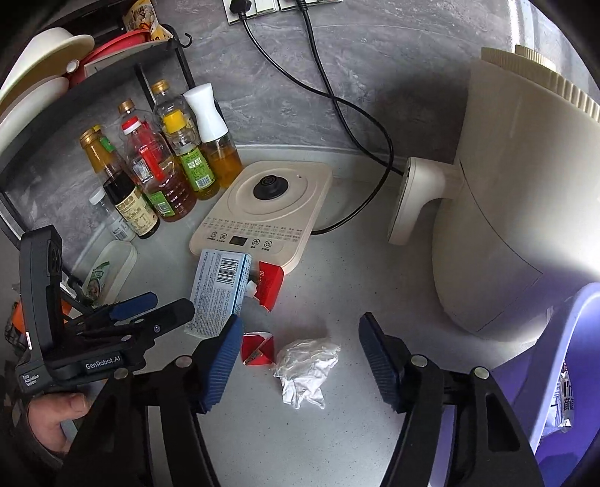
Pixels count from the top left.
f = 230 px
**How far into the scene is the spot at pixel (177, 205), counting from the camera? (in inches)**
15.0 inches

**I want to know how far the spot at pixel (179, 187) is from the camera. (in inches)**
14.5 inches

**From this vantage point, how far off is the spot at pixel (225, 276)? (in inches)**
9.7 inches

